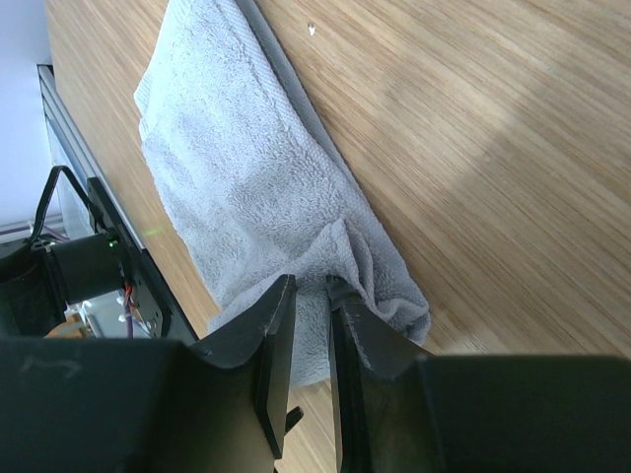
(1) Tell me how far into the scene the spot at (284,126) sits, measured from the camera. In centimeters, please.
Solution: 15.5 centimeters.
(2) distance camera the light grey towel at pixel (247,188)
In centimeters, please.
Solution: 17.7 centimeters.
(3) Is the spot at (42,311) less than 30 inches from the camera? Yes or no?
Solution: Yes.
